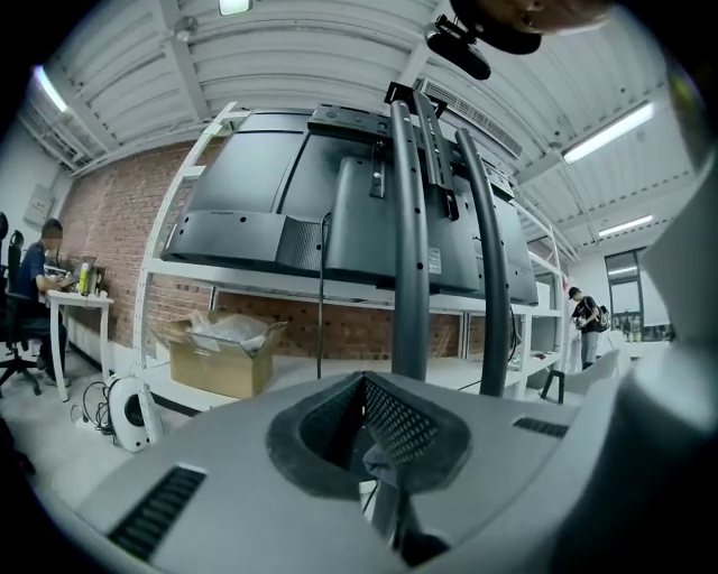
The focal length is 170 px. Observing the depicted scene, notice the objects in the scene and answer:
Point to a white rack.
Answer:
(141, 289)

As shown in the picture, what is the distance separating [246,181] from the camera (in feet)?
1.047

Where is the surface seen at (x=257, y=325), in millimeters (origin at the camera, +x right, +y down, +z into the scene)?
(-407, 151, 607)

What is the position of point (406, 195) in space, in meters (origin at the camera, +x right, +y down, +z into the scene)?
(0.075, -0.148, 0.245)

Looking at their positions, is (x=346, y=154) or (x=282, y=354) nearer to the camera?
(x=346, y=154)

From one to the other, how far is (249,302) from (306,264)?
978 mm

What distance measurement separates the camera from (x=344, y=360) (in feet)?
3.668

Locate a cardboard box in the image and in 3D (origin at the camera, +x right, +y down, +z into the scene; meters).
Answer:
(219, 352), at (-0.421, 0.194, 0.404)

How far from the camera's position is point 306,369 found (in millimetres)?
837

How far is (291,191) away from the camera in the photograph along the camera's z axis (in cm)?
33.3

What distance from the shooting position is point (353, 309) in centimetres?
118.9

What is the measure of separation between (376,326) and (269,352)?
791 mm

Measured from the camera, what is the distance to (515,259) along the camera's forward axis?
460 millimetres

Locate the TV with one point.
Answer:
(257, 213)

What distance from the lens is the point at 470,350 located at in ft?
4.504

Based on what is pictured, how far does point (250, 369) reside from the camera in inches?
16.79

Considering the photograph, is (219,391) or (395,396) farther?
(219,391)

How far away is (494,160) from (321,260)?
7.019 ft

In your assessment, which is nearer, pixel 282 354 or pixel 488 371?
pixel 488 371

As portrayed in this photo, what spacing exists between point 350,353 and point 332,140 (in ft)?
3.825
